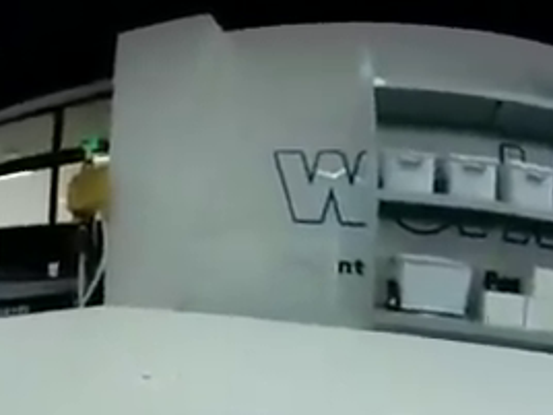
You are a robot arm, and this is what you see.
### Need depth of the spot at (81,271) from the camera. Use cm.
270 centimetres

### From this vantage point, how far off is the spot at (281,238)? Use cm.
294 centimetres

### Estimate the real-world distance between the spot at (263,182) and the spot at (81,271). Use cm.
138 centimetres

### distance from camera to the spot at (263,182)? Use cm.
301 centimetres

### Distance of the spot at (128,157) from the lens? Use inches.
123 inches

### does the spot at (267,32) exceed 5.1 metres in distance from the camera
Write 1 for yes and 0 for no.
0

